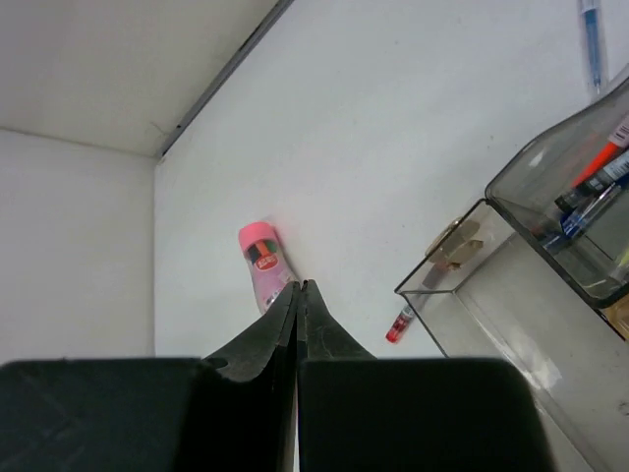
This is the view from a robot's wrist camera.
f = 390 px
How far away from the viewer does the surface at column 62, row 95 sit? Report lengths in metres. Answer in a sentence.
The distance between the lens and the surface at column 62, row 95 is 0.645 metres.
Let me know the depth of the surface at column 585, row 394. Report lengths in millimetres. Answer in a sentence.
The surface at column 585, row 394 sits 212 millimetres from the camera.
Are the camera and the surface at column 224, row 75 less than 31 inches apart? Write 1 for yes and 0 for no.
1
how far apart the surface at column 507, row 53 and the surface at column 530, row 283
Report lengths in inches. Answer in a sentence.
The segment joining the surface at column 507, row 53 and the surface at column 530, row 283 has a length of 6.2 inches.
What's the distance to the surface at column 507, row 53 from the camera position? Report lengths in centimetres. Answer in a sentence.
Relative to the camera, the surface at column 507, row 53 sits at a depth of 26.5 centimetres.
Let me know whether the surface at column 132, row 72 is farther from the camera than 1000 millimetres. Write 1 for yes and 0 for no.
0
